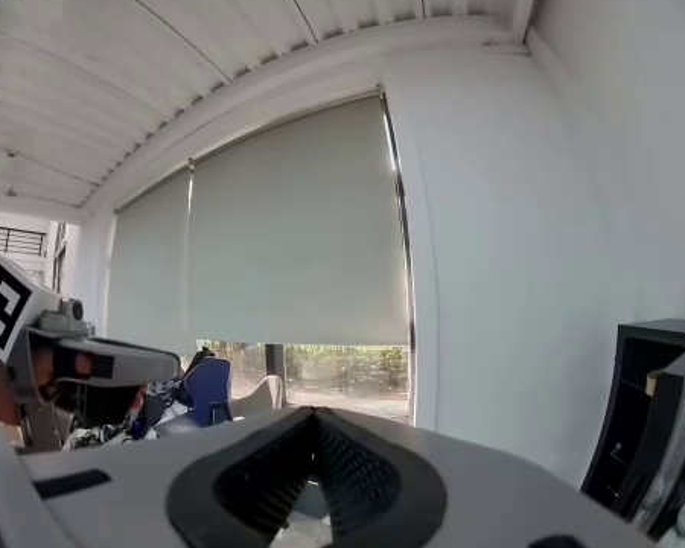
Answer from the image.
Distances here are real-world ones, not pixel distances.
The distance from the spot at pixel (171, 341) to the spot at pixel (439, 152) is two hundred forty-two centimetres.
The direct distance between the spot at pixel (428, 251) and the spot at pixel (258, 289) works out to one hundred six centimetres.
The distance between the lens and the spot at pixel (171, 341) is one hundred sixty-seven centimetres.
Seen from the camera, of the spot at pixel (258, 289) and the spot at pixel (417, 338) the further one is the spot at pixel (258, 289).
The 3D distance between the spot at pixel (407, 101) and the spot at pixel (184, 320) comes to two hundred twenty-one centimetres.
